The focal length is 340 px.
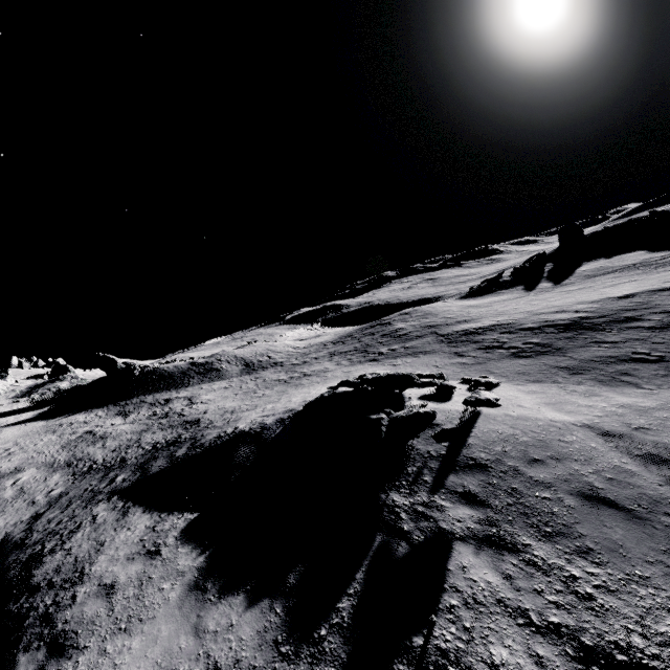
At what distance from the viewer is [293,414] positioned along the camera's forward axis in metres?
13.1

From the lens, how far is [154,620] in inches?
249

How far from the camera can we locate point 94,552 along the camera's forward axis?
348 inches

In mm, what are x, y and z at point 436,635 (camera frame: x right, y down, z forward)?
(1423, 4240, 4719)

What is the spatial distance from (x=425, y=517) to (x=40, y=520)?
1475 cm

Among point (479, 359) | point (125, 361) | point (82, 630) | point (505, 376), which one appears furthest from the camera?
point (125, 361)

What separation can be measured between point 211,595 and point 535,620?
18.5 ft

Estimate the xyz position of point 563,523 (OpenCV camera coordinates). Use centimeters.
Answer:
(438, 362, 641)

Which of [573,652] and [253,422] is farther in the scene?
[253,422]

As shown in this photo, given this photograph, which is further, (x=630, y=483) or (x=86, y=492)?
(x=86, y=492)

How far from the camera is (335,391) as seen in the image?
42.2ft

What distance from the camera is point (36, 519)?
1319 cm

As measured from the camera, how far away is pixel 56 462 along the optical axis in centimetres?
1989

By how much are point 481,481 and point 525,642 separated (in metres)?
3.38

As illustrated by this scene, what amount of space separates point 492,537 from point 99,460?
20.5 metres

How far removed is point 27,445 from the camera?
24.8 metres

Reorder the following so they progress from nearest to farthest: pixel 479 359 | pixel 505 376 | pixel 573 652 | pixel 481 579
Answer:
1. pixel 573 652
2. pixel 481 579
3. pixel 505 376
4. pixel 479 359

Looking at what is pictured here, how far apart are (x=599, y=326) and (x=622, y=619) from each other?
14.4m

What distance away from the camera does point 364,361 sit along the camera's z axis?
22.2m

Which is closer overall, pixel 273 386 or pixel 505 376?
pixel 505 376

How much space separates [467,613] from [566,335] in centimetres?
1456

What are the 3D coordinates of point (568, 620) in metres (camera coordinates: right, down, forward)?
(3.35, 4.08, 4.80)

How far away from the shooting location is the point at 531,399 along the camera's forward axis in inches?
428
